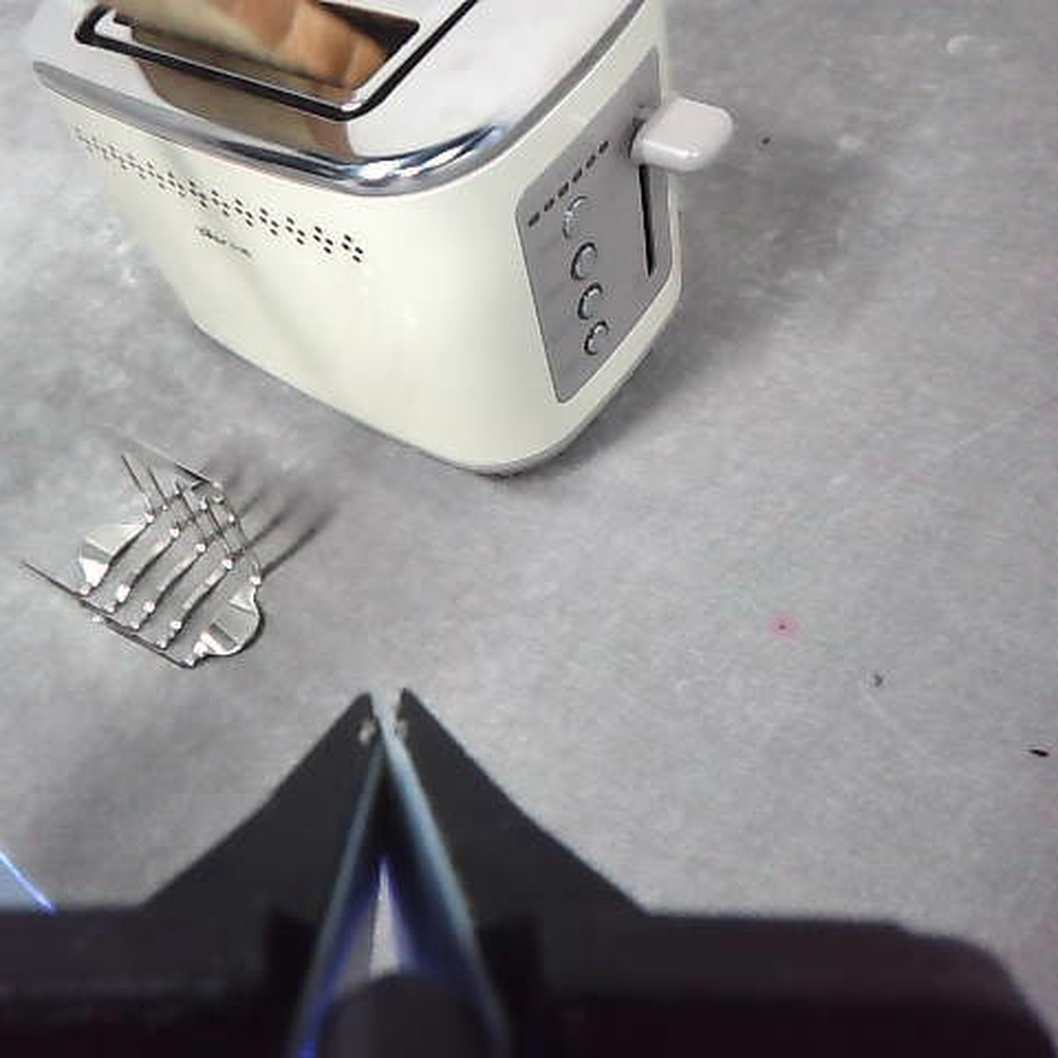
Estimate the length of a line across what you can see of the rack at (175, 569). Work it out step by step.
True size ≈ 9.7 cm
Edges: (123, 633), (222, 466)
Apparent size = √((222 − 123)² + (633 − 466)²) = 194 px
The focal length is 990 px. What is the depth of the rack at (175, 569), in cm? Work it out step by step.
Distance from the camera = focal length × true size ÷ apparent size = 990 × 9.7 ÷ 194 = 49.5 cm
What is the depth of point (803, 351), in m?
0.44
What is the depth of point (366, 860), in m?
0.10
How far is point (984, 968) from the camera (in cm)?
5.6
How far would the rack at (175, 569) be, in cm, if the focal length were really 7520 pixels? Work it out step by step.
Distance from the camera = focal length × true size ÷ apparent size = 7520 × 9.7 ÷ 194 = 376.0 cm
